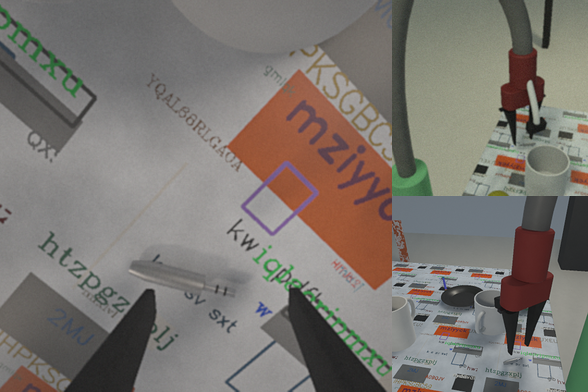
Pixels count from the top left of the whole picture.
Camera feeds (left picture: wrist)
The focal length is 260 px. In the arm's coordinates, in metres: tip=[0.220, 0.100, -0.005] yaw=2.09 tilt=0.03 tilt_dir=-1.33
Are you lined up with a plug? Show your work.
Plug: pixel (176, 277)
Going straight down, the gripper lands at: (223, 266)
Offset right in the image ≈ -0.018 m
Offset up in the image ≈ -0.001 m
Image right, in the arm's axes = (cos(yaw), sin(yaw)) = (cos(2.09), sin(2.09)) = (-0.496, 0.868)
Image up, in the arm's axes = (-sin(yaw), cos(yaw)) = (-0.868, -0.496)
Move = offset right × image right + offset up × image up = -0.018 × (-0.496, 0.868) + (-0.001) × (-0.868, -0.496) = (0.010, -0.015) m
Target = tip + move = (0.220, 0.100) + (0.010, -0.015) = (0.230, 0.085) m
Length of the move = √(0.010² + (-0.015)²) = 0.018 m
Lined up (within 0.02 m)? 0.018 < 0.02, so yes
